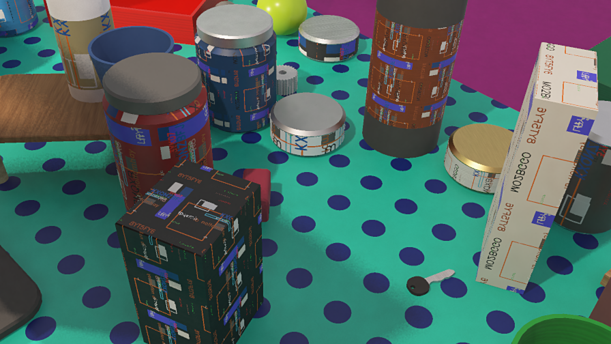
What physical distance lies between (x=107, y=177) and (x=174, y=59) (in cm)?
17.9

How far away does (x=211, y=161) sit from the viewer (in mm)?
538

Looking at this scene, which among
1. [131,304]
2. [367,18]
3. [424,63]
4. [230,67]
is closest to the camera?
[131,304]

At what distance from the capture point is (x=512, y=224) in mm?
471

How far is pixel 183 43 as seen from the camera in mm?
844

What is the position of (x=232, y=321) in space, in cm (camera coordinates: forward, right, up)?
(44.2, -5.5, -11.1)

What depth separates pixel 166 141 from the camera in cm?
47.6

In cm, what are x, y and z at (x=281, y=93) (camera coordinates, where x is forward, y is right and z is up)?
(74.7, -3.0, 9.9)

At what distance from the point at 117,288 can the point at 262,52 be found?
0.279 m

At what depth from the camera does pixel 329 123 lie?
64.2cm

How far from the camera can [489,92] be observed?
236.1cm

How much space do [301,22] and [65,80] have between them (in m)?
0.350

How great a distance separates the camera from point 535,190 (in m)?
0.444

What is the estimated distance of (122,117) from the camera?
466 millimetres

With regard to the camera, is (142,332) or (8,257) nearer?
(142,332)

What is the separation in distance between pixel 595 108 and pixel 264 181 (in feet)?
0.973

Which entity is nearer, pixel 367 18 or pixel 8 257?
pixel 8 257

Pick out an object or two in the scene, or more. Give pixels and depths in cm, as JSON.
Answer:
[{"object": "can", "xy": [477, 155], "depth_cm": 60.5}, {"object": "gear", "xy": [286, 80], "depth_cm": 73.4}, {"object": "jar", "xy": [155, 119], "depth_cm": 46.4}, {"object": "box", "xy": [539, 164], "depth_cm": 43.0}]
